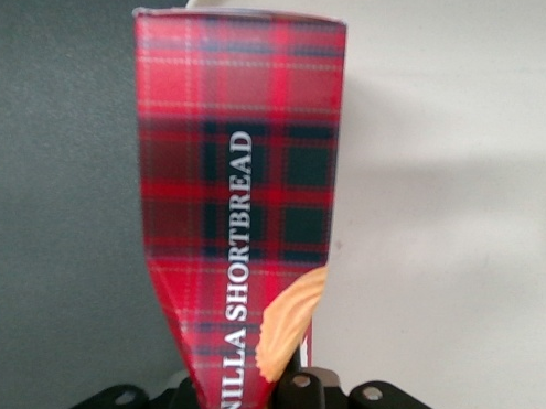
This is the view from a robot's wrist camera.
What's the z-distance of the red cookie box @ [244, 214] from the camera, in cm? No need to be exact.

8 cm

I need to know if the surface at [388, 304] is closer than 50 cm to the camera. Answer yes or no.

yes

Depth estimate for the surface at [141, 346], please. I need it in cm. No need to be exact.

22 cm

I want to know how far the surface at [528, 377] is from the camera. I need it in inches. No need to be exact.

9 in

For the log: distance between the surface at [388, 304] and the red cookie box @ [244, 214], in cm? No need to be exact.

16 cm

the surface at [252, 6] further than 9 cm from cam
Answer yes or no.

yes

